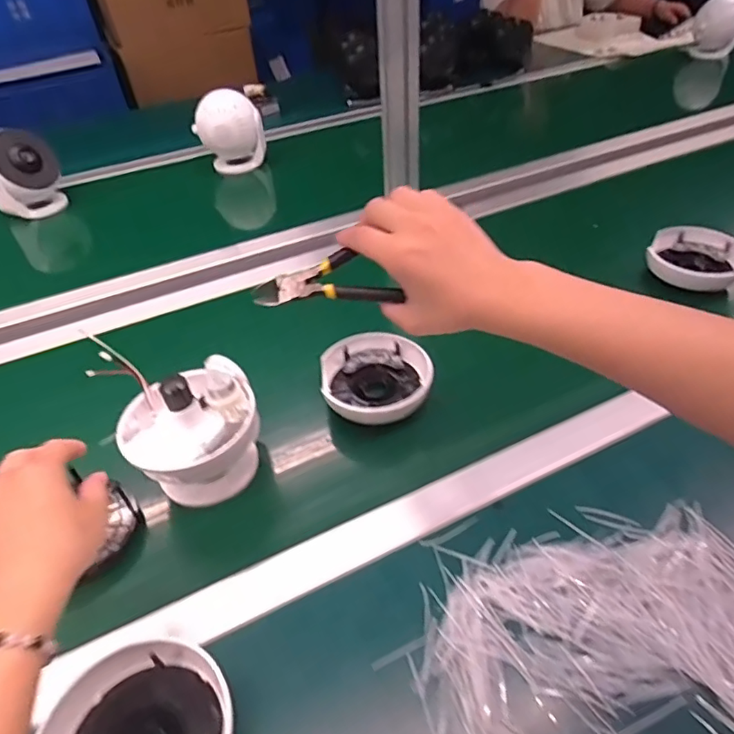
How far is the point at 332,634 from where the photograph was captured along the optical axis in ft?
1.267

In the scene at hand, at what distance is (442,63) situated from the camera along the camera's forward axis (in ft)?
4.234

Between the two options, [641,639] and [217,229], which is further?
[217,229]

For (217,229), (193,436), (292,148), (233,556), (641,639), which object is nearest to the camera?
(641,639)

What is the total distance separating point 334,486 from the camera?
1.956ft

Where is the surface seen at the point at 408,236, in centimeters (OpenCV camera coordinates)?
(2.5, -8.0, 32.8)

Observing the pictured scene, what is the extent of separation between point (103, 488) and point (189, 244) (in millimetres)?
867

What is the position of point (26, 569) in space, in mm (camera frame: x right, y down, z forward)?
(-182, 109, 286)

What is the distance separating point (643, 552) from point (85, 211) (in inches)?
43.49

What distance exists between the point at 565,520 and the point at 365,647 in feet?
0.654

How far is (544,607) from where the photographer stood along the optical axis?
39.7 centimetres

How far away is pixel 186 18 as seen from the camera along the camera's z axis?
2183mm

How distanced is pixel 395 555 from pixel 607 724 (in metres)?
0.181

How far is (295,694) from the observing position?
0.363 metres

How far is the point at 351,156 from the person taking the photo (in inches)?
34.34

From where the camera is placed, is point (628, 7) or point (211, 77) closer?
point (628, 7)

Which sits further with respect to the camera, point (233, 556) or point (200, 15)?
point (200, 15)

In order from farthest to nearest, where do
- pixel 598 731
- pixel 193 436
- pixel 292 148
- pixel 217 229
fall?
pixel 217 229, pixel 292 148, pixel 193 436, pixel 598 731

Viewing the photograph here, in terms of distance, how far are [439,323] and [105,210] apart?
0.963m

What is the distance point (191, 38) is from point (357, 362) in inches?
88.14

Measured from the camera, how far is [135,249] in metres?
1.117

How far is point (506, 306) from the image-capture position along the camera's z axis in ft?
1.020

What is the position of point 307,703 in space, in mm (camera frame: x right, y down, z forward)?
(-40, 230, 361)
